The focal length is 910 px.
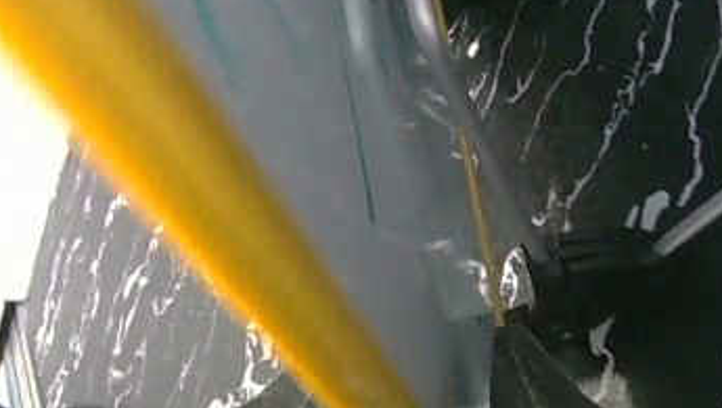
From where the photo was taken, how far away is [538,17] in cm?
32.1

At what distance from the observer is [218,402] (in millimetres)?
507

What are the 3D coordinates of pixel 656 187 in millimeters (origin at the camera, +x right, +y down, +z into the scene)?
(86, -5, 258)

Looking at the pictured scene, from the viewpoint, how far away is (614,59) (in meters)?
0.284

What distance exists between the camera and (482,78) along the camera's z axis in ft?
1.133

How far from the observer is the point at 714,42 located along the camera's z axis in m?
0.248

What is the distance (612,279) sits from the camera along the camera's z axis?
248 mm

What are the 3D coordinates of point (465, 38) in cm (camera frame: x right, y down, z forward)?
(4.2, -6.6, 36.0)

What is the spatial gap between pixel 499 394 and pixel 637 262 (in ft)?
0.424

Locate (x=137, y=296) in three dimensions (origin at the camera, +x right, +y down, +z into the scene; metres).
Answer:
(-0.162, 0.068, 0.678)

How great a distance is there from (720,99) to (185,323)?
41.0cm

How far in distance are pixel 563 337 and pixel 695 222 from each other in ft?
0.182

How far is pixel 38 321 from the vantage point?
0.954 metres

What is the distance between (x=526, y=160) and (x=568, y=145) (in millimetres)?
21

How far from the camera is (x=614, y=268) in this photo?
0.246 m

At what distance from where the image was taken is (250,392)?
47.3cm
